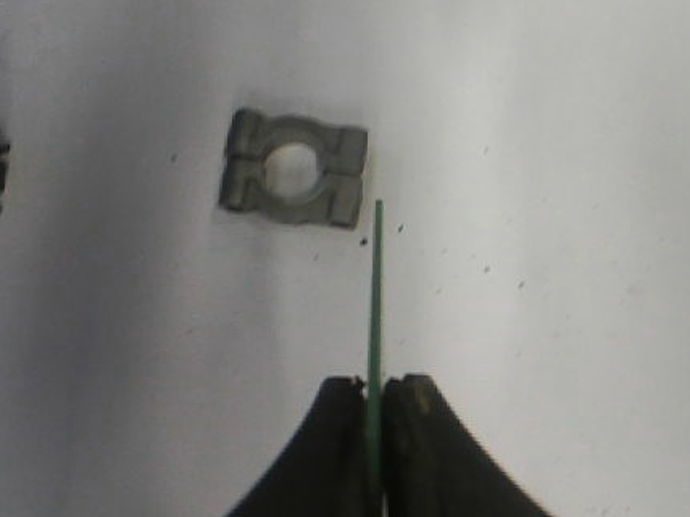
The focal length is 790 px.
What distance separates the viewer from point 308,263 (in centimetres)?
30.3

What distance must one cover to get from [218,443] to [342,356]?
54mm

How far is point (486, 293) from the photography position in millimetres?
298

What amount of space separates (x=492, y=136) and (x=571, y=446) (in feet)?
0.402

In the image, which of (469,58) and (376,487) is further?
(469,58)

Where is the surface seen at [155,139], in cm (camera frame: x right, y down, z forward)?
(-7.5, -4.7, 31.7)

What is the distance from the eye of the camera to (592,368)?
0.289 meters

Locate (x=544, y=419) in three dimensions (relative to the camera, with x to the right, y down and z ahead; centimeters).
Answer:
(7.2, 5.8, 28.5)

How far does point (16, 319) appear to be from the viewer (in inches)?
11.82

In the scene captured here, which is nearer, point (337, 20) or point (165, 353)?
point (165, 353)

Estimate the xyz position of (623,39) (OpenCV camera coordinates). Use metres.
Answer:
(0.114, -0.090, 0.322)

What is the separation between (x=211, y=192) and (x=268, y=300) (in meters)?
0.049

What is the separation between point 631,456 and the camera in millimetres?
281

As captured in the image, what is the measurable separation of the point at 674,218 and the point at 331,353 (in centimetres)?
14.2

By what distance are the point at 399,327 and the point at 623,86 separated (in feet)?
0.442

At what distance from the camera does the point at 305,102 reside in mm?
320

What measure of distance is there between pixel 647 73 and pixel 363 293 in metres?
0.147

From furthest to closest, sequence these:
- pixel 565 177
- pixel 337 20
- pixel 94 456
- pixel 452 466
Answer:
1. pixel 337 20
2. pixel 565 177
3. pixel 94 456
4. pixel 452 466

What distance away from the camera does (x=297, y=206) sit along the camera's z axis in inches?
11.76

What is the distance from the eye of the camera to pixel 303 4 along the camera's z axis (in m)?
0.331

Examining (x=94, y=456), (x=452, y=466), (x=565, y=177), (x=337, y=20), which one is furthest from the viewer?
(x=337, y=20)

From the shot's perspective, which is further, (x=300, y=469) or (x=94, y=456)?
(x=94, y=456)

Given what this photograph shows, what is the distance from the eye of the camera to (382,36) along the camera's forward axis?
326 mm
